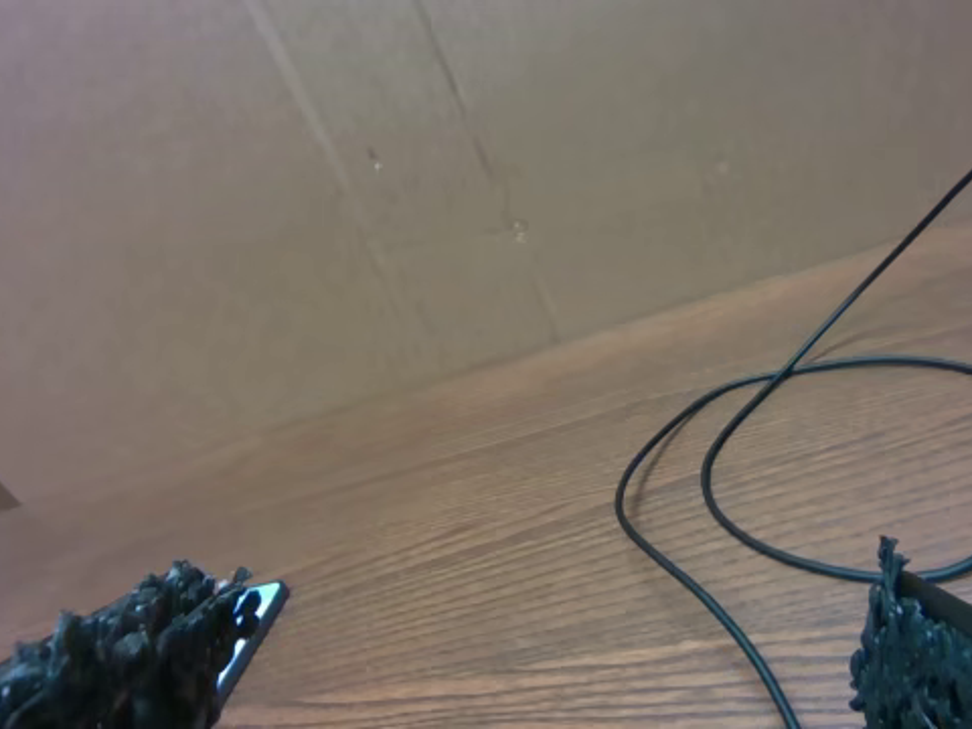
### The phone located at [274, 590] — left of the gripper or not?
Yep

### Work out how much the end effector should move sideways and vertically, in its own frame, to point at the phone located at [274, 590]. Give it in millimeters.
left: 199 / down: 265

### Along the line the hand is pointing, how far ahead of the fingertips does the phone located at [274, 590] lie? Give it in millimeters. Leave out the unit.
277

